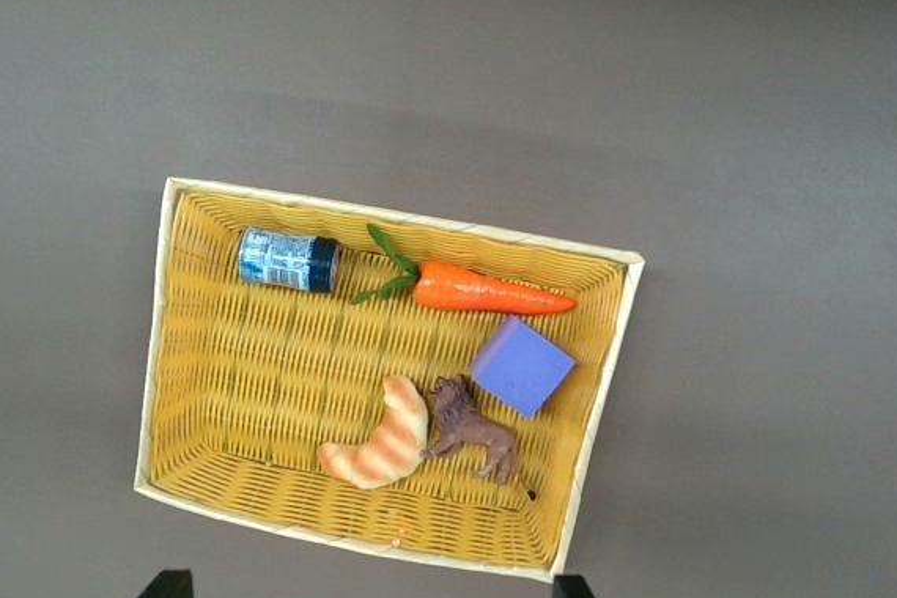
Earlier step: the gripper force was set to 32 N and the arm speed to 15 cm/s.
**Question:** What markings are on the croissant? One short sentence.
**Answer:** It has orange-brown stripes across a pale surface.

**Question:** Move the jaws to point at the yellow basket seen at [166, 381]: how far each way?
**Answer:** Centering the claw on the yellow basket seen at [166, 381] means moving it 210 millimeters left and 2 millimeters up.

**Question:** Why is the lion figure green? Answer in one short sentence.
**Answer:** The lion figure is brown, not green.

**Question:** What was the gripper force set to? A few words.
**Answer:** 32 N

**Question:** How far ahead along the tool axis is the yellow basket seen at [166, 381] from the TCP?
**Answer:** The yellow basket seen at [166, 381] lies ahead of the gripper tips, along the gripper axis, by 379 millimeters.

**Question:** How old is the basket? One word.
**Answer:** Unknown

